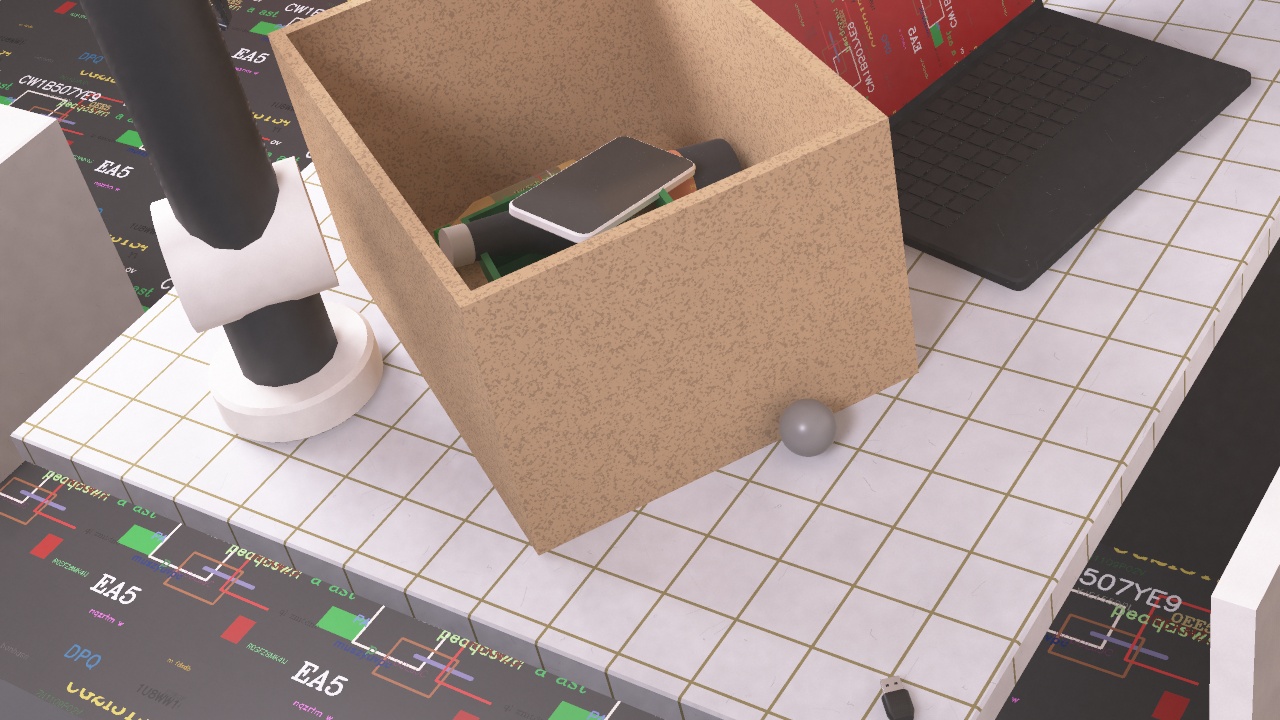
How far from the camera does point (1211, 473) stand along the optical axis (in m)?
2.091

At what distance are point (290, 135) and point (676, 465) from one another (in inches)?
80.79

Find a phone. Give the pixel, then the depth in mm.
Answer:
[601,189], 1408 mm

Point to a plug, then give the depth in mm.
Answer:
(896, 699), 1165 mm

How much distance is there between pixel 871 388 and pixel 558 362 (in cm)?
25.6

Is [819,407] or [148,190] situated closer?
[819,407]

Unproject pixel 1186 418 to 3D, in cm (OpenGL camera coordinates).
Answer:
(57.5, -6.2, -205.9)

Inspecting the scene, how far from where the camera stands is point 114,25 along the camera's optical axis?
1213 mm

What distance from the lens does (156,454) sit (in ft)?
4.822

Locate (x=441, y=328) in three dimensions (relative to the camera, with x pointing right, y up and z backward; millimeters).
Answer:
(-130, 21, -1285)

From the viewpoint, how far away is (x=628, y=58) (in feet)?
5.277

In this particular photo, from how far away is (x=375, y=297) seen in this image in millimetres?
1544

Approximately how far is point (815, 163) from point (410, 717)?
1212 mm

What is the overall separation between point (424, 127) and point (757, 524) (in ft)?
1.519

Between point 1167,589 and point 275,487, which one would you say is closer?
point 275,487

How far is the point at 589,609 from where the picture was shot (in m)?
1.274

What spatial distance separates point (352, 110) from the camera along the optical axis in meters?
1.522

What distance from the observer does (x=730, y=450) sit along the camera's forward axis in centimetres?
134.4

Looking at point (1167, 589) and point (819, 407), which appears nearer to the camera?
point (819, 407)
